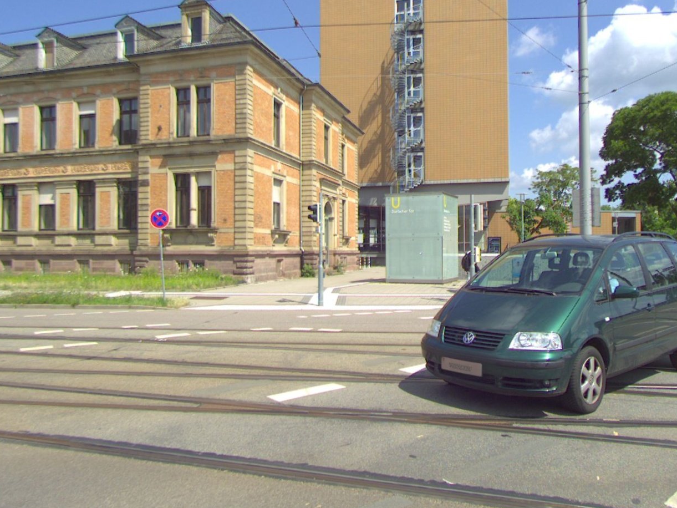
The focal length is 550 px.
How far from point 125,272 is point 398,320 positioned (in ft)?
65.9

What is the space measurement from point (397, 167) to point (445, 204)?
24.9 meters

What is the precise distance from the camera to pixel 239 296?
1965 cm

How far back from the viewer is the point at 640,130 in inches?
2814

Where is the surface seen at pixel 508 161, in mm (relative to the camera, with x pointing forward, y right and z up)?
(48727, 15120, 7977)

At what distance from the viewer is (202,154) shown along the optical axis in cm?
2614

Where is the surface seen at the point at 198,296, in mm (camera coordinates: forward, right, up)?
(19348, -4911, -1438)

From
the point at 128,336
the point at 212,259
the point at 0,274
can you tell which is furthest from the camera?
the point at 0,274

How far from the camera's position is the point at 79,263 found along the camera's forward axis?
29.4 metres

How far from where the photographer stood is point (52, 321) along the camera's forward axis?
1266cm

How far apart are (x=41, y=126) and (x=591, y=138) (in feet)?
91.8

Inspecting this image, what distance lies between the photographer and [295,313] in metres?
15.0

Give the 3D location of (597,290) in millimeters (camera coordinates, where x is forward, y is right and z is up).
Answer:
(5542, 2610, -349)

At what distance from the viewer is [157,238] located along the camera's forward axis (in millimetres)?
26988

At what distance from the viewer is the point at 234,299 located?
18704 millimetres

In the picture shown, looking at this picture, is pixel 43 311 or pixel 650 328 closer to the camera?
pixel 650 328

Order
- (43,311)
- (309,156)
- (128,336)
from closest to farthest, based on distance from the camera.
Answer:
(128,336), (43,311), (309,156)

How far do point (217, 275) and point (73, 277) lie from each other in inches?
288

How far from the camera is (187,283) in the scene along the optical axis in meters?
22.1

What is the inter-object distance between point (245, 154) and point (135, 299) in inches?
406

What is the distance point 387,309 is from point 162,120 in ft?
54.7

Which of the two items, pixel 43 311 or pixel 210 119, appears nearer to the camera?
pixel 43 311

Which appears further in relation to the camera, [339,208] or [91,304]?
[339,208]
